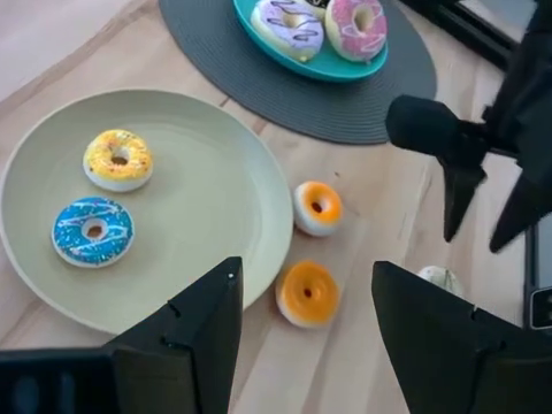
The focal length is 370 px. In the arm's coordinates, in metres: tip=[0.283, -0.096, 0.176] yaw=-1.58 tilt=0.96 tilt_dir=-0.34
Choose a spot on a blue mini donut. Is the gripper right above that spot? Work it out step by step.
Blue mini donut: at (91, 230)
Where the gripper would land: (184, 362)
Error right in the image ~ -0.075 m
Error up in the image ~ 0.074 m
Image right, in the arm's axes = (cos(yaw), sin(yaw)) = (cos(-1.58), sin(-1.58)) = (-0.009, -1.000)
Image up, in the arm's axes = (-sin(yaw), cos(yaw)) = (1.000, -0.009)
Move = error right * image right + error up * image up = -0.075 * (-0.009, -1.000) + 0.074 * (1.000, -0.009) = (0.075, 0.074) m
Target = tip + move = (0.283, -0.096) + (0.075, 0.074) = (0.358, -0.022) m
Distance to move = sqrt(0.075**2 + 0.074**2) = 0.105 m
Lined up (within 0.02 m)? 0.105 >= 0.02, so no
